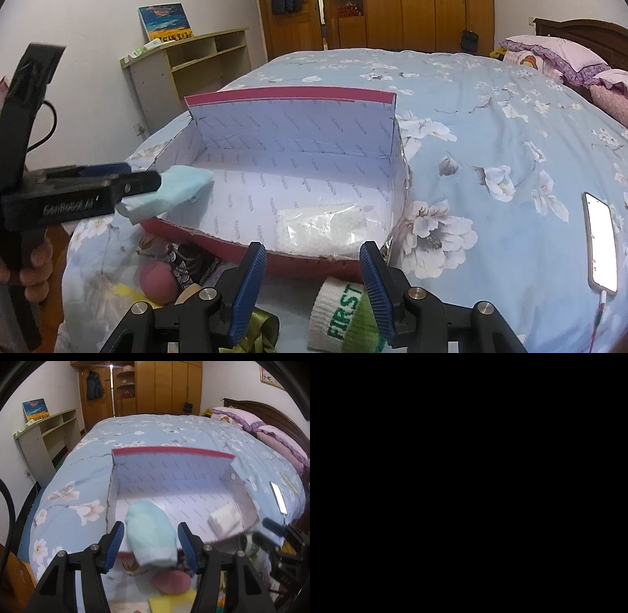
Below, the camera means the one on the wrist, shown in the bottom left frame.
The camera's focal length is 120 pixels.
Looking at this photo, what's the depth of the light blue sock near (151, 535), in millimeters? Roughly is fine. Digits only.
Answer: 128
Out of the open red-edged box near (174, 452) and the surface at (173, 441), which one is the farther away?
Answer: surface at (173, 441)
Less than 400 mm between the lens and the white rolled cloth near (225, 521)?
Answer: yep
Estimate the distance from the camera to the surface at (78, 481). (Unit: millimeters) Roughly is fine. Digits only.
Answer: 273
